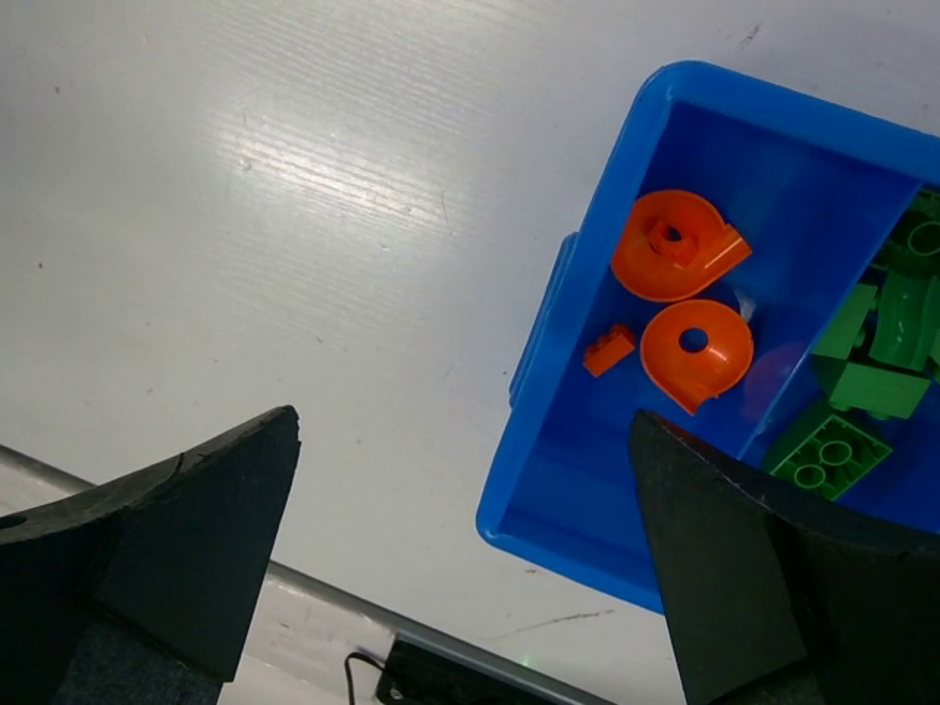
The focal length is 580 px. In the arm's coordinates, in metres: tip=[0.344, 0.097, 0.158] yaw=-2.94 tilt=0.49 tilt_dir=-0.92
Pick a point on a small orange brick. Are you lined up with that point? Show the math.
Small orange brick: at (619, 344)
Where the gripper would land: (541, 263)
Error right in the image ≈ 0.039 m
Error up in the image ≈ -0.032 m
Image right, in the arm's axes = (cos(yaw), sin(yaw)) = (cos(-2.94), sin(-2.94)) = (-0.980, -0.200)
Image up, in the arm's axes = (-sin(yaw), cos(yaw)) = (0.200, -0.980)
Move = error right × image right + error up × image up = 0.039 × (-0.980, -0.200) + (-0.032) × (0.200, -0.980) = (-0.045, 0.024) m
New position = tip + move = (0.344, 0.097) + (-0.045, 0.024) = (0.299, 0.121) m
Distance to move = √((-0.045)² + 0.024²) = 0.051 m
Lined up (within 0.02 m)? 0.051 ≥ 0.02, so no
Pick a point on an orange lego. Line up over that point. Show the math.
Orange lego: at (677, 246)
Where the gripper would land: (541, 263)
Error right in the image ≈ 0.059 m
Error up in the image ≈ 0.018 m
Image right, in the arm's axes = (cos(yaw), sin(yaw)) = (cos(-2.94), sin(-2.94)) = (-0.980, -0.200)
Image up, in the arm's axes = (-sin(yaw), cos(yaw)) = (0.200, -0.980)
Move = error right × image right + error up × image up = 0.059 × (-0.980, -0.200) + 0.018 × (0.200, -0.980) = (-0.054, -0.029) m
New position = tip + move = (0.344, 0.097) + (-0.054, -0.029) = (0.290, 0.068) m
Distance to move = √((-0.054)² + (-0.029)²) = 0.061 m
Lined up before the move (within 0.02 m)? 0.061 ≥ 0.02, so no
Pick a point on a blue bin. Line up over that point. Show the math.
Blue bin: at (814, 176)
Where the gripper would land: (541, 263)
Error right in the image ≈ 0.110 m
Error up in the image ≈ 0.045 m
Image right, in the arm's axes = (cos(yaw), sin(yaw)) = (cos(-2.94), sin(-2.94)) = (-0.980, -0.200)
Image up, in the arm's axes = (-sin(yaw), cos(yaw)) = (0.200, -0.980)
Move = error right × image right + error up × image up = 0.110 × (-0.980, -0.200) + 0.045 × (0.200, -0.980) = (-0.099, -0.066) m
New position = tip + move = (0.344, 0.097) + (-0.099, -0.066) = (0.245, 0.031) m
Distance to move = √((-0.099)² + (-0.066)²) = 0.119 m
Lined up before the move (within 0.02 m)? 0.119 ≥ 0.02, so no
